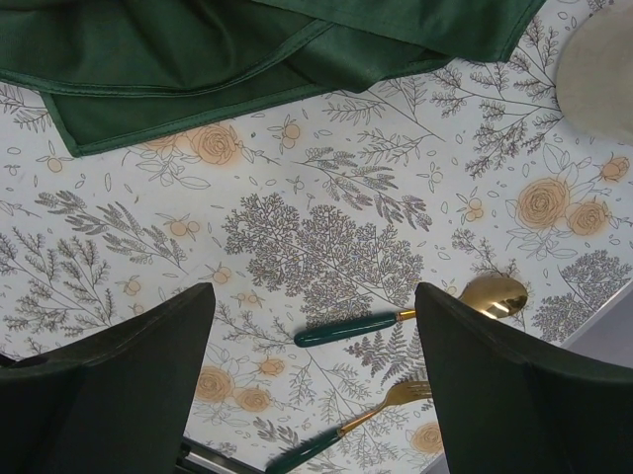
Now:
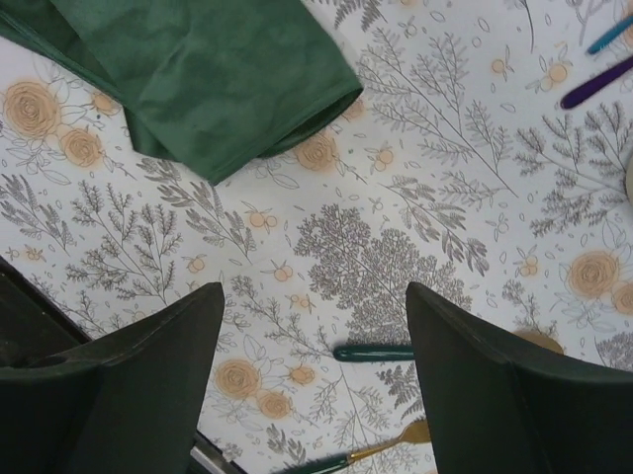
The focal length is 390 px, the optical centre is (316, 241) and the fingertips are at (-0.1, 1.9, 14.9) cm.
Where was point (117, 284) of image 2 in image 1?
[60, 324]
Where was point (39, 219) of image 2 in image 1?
out of view
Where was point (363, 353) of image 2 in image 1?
[327, 334]
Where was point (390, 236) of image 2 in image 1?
[320, 213]
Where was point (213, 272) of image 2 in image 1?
[151, 290]
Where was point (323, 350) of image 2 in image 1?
[285, 339]
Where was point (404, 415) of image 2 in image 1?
[382, 381]
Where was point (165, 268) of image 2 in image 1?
[102, 297]
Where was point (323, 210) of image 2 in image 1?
[243, 203]
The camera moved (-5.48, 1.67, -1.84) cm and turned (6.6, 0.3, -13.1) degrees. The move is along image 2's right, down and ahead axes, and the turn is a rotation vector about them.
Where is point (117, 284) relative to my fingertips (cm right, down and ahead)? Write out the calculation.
Same point in image 1: (60, 324)
Lens distortion: small
Corrected for the turn = (60, 324) rotated by (-6.6, -0.3, 13.1) degrees = (33, 309)
Shift in x = 33 - 117 = -84 px
Pixels from centre = 33 - 316 = -283 px
Depth = (focal length · move right - pixels from centre · move ahead) / shift = (390 · (-5.48) - (-283) · (-1.84)) / (-84) = (-2137.2 - 520.72) / (-84) = -2657.92 / (-84) = 31.6 cm
Right of the camera ≈ -16.3 cm
Down from the camera ≈ 3.6 cm
From the fingertips = (right, down, depth) - fingertips = (-16.3, 3.6, 31.6) - (-0.1, 1.9, 14.9) = (-16.2, 1.7, 16.7) cm
Between the fingers? no
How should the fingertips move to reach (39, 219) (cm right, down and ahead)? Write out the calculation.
Same point in image 1: out of view, so can't triangulate
Estimated depth ≈ 29.8 cm
Right of the camera ≈ -21.5 cm
Down from the camera ≈ -1.7 cm
From the fingertips = (right, down, depth) - fingertips = (-21.5, -1.7, 29.8) - (-0.1, 1.9, 14.9) = (-21.4, -3.6, 14.9) cm
Between the fingers? no
